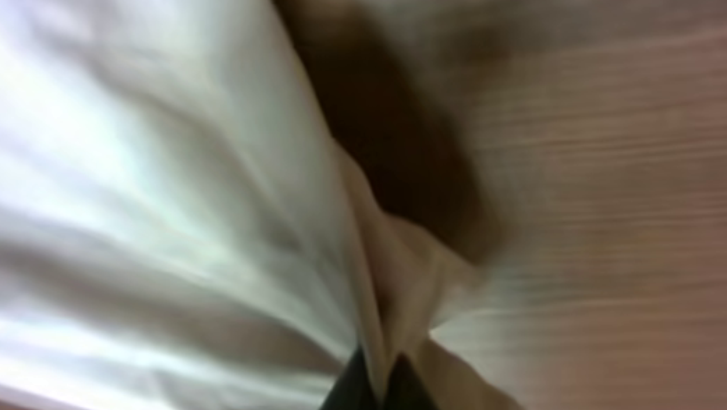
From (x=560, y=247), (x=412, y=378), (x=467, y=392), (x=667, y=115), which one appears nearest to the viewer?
(x=412, y=378)

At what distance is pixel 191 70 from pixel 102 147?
4.1 centimetres

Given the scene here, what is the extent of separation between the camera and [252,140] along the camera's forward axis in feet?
0.454

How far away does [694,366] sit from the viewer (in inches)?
6.12

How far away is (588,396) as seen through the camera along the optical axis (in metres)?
0.168

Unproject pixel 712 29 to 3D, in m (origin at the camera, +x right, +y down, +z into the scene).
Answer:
(0.088, -0.044, 0.110)

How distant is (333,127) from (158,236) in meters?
0.075

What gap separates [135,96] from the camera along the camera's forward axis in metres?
0.138

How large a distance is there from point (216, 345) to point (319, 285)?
0.054 meters

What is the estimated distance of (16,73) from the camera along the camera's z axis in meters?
0.141

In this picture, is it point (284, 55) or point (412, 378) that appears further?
point (284, 55)

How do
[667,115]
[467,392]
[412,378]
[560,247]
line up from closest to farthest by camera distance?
[412,378] < [667,115] < [560,247] < [467,392]

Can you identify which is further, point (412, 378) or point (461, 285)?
point (461, 285)

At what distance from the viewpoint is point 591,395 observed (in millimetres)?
168

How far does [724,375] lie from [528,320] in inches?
2.94

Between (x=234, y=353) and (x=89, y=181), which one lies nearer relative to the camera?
(x=89, y=181)

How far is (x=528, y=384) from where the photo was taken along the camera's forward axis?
0.169 m

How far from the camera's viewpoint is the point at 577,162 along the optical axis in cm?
13.0

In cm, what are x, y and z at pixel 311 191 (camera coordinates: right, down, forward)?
(-1.6, -0.4, 14.0)

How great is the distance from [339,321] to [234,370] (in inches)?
2.08

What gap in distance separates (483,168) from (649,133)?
4.6cm

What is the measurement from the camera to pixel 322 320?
0.162 meters

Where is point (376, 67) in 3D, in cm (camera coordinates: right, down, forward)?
(0.4, -3.8, 12.6)
